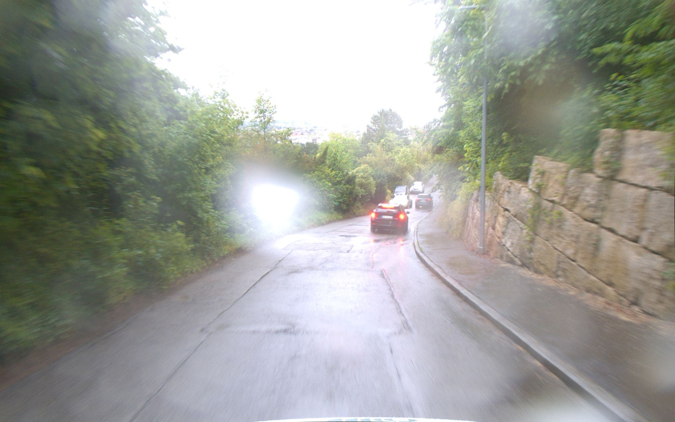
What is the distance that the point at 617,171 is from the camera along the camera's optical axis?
8.13 metres

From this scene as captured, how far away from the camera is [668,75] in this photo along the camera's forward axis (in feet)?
25.6

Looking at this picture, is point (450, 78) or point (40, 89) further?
point (450, 78)

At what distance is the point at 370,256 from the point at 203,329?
1061 cm

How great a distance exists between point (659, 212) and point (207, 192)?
10.2 meters

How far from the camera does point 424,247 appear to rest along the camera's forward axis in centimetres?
1894

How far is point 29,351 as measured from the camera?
5.46 m

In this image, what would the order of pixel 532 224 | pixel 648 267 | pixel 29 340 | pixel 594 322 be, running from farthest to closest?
1. pixel 532 224
2. pixel 648 267
3. pixel 594 322
4. pixel 29 340

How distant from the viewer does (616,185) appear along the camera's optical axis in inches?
324

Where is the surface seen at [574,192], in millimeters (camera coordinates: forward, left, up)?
(9618, -3916, 249)

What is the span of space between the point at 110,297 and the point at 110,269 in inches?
27.0

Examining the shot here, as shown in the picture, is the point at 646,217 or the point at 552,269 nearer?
the point at 646,217

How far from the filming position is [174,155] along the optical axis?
42.0ft

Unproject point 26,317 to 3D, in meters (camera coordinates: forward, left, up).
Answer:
(5.67, 3.16, -1.04)

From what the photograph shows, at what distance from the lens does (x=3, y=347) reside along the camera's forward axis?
203 inches

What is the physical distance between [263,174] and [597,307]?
59.3 feet

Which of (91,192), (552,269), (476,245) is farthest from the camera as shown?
(476,245)

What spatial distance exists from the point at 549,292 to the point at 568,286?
0.57m

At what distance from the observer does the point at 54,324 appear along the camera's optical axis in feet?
19.8

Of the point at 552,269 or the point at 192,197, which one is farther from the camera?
the point at 192,197

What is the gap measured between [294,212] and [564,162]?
65.4 ft

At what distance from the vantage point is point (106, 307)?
24.4 feet

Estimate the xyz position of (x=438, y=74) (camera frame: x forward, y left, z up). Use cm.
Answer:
(1514, -254, 338)
